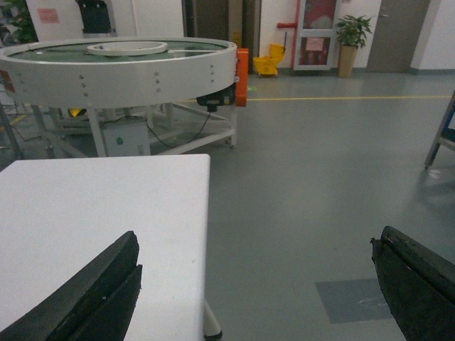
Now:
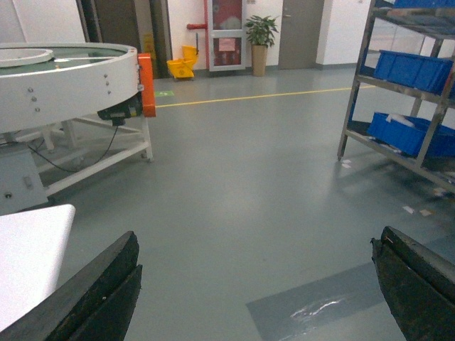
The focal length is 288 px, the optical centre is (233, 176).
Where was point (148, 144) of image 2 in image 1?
[234, 131]
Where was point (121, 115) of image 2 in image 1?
[216, 102]
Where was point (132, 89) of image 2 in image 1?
[229, 80]
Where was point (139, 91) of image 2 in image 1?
[235, 82]
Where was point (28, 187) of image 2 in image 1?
[140, 154]
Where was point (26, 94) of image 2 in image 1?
[153, 77]
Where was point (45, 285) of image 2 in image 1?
[203, 200]
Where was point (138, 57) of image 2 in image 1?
[238, 52]
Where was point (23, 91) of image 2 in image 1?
[151, 75]
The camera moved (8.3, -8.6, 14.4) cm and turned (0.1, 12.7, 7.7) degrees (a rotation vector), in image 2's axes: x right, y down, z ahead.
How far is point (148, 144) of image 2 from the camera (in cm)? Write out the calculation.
Match in image 1: (234, 131)
Lens distortion: small
Without the rotation = (234, 131) rotated by (-0.1, -12.7, -7.7) degrees = (163, 135)
Shift in x = 163 − 148 = 15 px
Pixels from centre = 163 − 233 = -70 px
Depth = (focal length × move right − pixels from centre × move ahead) / shift = (288 × 8.3 − (-70) × 14.4) / 15 = (2390.4 − (-1008)) / 15 = 3398.4 / 15 = 226.6 cm
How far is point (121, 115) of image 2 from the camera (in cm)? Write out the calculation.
Match in image 1: (216, 102)
Lens distortion: small
Without the rotation = (216, 102) rotated by (-0.1, -12.7, -7.7) degrees = (140, 107)
Shift in x = 140 − 121 = 19 px
Pixels from centre = 140 − 233 = -93 px
Depth = (focal length × move right − pixels from centre × move ahead) / shift = (288 × 8.3 − (-93) × 14.4) / 19 = (2390.4 − (-1339.2)) / 19 = 3729.6 / 19 = 196.3 cm
